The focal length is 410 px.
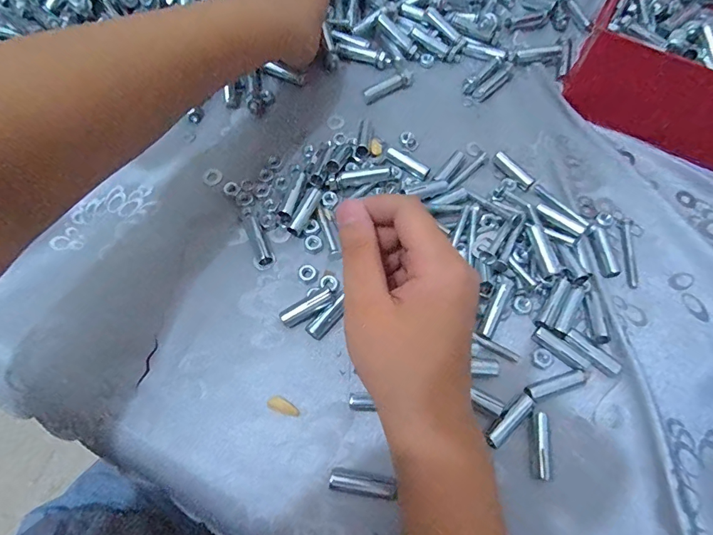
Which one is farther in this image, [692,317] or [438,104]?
[438,104]

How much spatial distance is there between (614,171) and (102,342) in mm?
423

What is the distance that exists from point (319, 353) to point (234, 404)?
0.206ft

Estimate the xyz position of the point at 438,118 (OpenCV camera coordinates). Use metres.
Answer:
(0.074, -0.135, 0.372)

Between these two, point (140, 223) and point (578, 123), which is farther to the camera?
point (578, 123)

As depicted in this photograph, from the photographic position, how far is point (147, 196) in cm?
32.9

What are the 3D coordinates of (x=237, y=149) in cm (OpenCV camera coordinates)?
(-10.1, -10.0, 34.9)

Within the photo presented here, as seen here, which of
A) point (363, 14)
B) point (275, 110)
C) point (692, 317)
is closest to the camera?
point (692, 317)

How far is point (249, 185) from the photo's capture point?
33.2 cm

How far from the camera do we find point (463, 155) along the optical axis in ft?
1.146

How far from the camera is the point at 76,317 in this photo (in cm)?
28.3

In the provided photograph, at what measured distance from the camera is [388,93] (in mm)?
382

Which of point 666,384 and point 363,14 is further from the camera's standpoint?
point 363,14

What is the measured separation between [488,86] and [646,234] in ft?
0.622

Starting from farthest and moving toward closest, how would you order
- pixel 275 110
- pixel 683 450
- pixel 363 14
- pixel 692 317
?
1. pixel 363 14
2. pixel 275 110
3. pixel 692 317
4. pixel 683 450

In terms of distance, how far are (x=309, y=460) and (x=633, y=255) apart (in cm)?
28.3

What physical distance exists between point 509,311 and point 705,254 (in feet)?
0.563

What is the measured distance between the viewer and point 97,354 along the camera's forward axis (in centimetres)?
27.6

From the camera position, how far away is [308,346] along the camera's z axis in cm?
27.9

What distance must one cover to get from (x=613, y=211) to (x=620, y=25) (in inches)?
6.64

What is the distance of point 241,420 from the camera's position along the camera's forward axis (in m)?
0.260

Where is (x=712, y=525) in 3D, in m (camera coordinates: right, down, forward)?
(0.205, 0.149, 0.237)

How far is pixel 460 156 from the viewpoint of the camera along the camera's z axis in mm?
349
